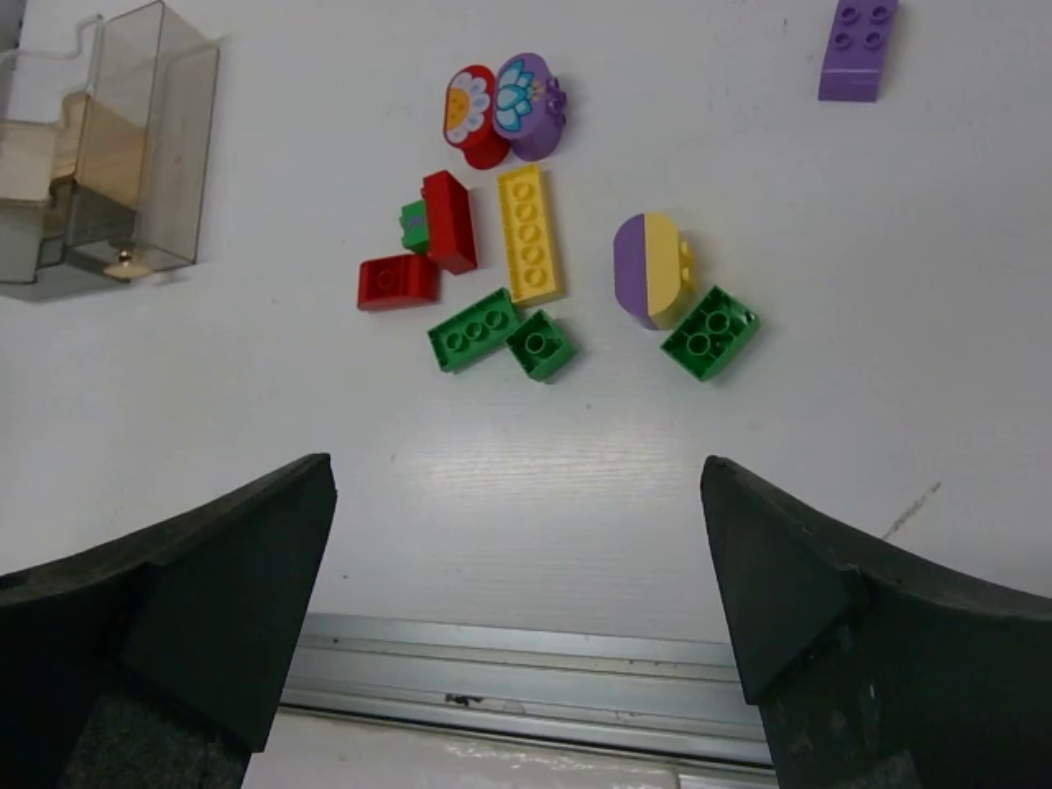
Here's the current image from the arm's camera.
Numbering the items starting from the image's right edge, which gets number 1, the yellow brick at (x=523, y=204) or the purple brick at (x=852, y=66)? The purple brick.
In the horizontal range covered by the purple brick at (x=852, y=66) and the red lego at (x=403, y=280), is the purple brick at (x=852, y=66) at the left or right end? Right.
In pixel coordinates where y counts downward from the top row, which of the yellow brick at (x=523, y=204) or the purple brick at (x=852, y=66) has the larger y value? The yellow brick.
